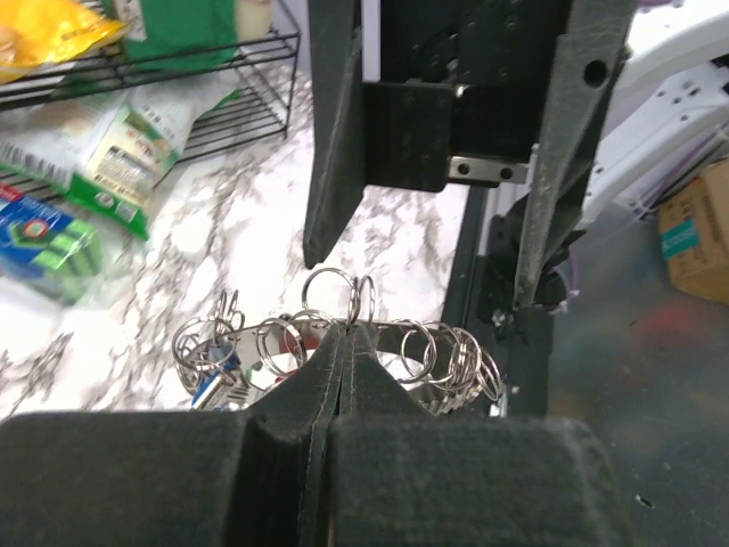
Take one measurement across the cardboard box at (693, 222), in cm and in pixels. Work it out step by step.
True size ≈ 19.0 cm
Edges: (693, 180), (693, 294)
Size in the image = 294 − 180 = 114 px
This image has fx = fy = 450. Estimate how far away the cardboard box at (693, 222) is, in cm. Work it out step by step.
Depth = focal length × true size ÷ size in the image = 450 × 19.0 ÷ 114 = 75.0 cm
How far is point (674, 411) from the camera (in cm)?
61.2
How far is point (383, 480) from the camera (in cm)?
3.0
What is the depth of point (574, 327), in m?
0.642
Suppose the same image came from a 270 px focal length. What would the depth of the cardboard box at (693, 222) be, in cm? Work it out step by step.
Depth = focal length × true size ÷ size in the image = 270 × 19.0 ÷ 114 = 45.0 cm
